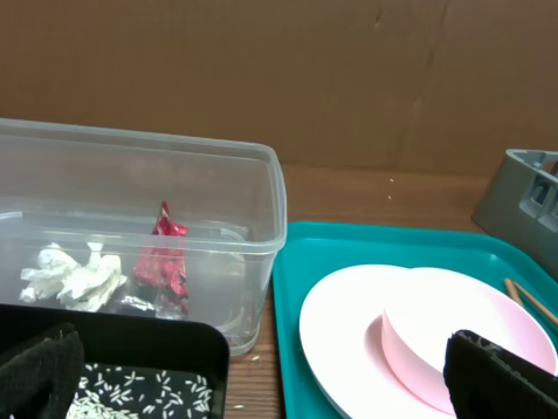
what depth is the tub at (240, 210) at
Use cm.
41.5 centimetres
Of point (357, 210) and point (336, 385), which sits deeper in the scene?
Point (357, 210)
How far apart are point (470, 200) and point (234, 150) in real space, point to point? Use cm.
41.0 centimetres
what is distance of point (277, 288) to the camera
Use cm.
34.7 centimetres
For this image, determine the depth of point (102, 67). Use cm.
53.0 centimetres
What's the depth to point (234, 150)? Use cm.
38.0 centimetres
